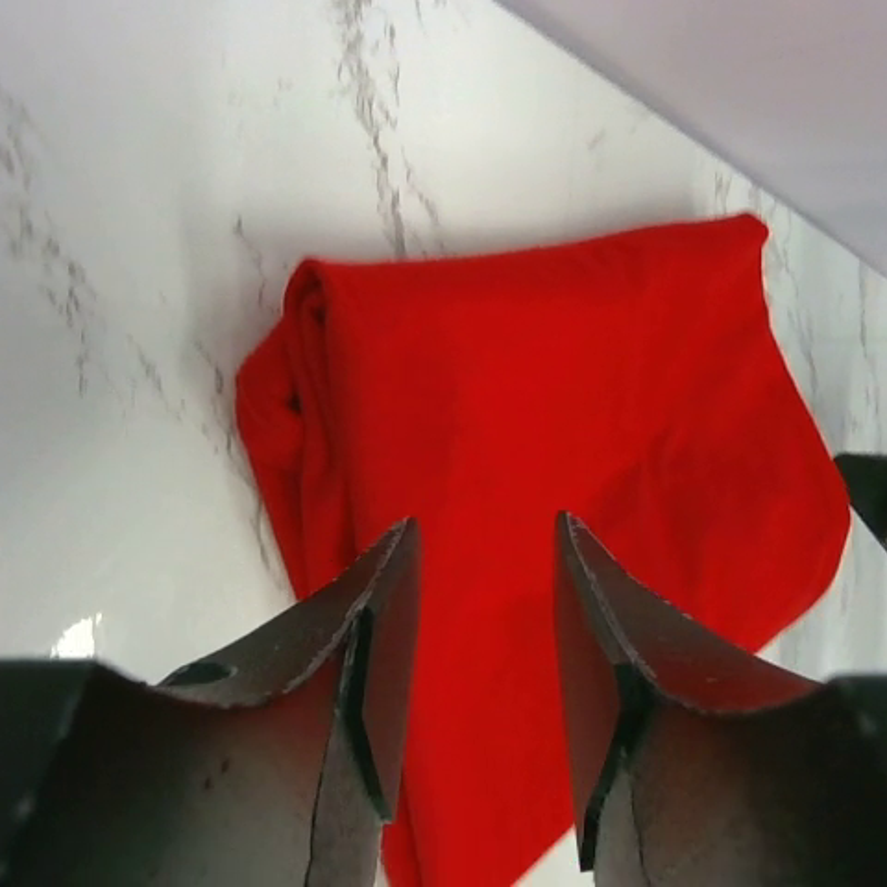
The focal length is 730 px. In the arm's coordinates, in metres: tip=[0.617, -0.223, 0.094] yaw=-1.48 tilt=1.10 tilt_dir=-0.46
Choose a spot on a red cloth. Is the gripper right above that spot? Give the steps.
Red cloth: pixel (601, 379)
Spot straight below the gripper: (341, 518)
Error right in the picture: about 0.102 m
Error up in the picture: about 0.040 m
Picture right, in the arm's axes = (cos(yaw), sin(yaw)) = (cos(-1.48), sin(-1.48)) = (0.091, -0.996)
Picture up, in the arm's axes = (-sin(yaw), cos(yaw)) = (0.996, 0.091)
Move = error right * picture right + error up * picture up = 0.102 * (0.091, -0.996) + 0.040 * (0.996, 0.091) = (0.049, -0.098) m
New position = tip + move = (0.617, -0.223) + (0.049, -0.098) = (0.666, -0.321) m
Distance to move = sqrt(0.049^2 + (-0.098)^2) = 0.110 m
Lined up (within 0.02 m)? 0.110 >= 0.02, so no
